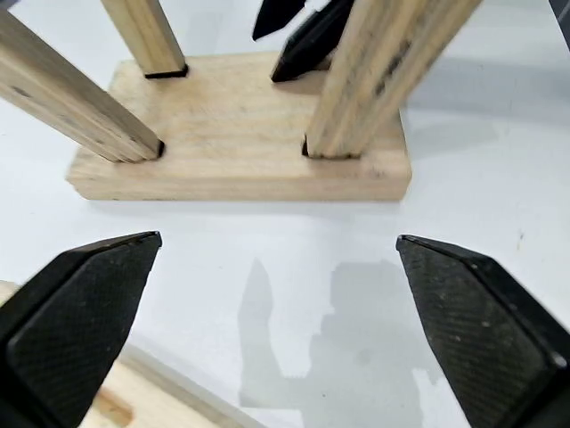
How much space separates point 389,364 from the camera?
0.156 m

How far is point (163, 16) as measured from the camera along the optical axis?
0.200 m

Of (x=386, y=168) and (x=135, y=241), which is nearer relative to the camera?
(x=135, y=241)

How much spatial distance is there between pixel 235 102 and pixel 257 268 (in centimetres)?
13.2

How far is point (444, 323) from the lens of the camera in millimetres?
72

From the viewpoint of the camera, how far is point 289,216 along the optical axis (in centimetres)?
20.4

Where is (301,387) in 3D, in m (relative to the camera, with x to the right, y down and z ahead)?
(0.009, 0.091, 0.154)

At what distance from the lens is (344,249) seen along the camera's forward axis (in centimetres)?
19.1

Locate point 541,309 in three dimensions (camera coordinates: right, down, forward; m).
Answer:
(0.051, 0.016, 0.053)

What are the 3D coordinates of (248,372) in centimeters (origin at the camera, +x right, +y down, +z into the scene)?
(-2.2, 8.5, 15.9)

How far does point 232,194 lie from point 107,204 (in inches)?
4.06

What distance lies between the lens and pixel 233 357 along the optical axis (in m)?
0.163

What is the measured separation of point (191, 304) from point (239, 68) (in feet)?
0.634

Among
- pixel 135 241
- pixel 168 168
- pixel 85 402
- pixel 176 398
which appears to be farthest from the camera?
pixel 168 168

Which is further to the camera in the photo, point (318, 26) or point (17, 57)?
point (318, 26)

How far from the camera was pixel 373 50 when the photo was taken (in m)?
0.104

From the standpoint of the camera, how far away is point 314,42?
19.0cm

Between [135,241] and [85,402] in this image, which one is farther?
[135,241]

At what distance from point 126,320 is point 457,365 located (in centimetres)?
9.1

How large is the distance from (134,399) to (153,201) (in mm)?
133

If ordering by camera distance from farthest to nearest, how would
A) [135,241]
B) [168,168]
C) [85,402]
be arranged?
[168,168] → [135,241] → [85,402]

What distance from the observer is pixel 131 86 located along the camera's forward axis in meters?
0.233

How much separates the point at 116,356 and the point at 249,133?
16.4 centimetres
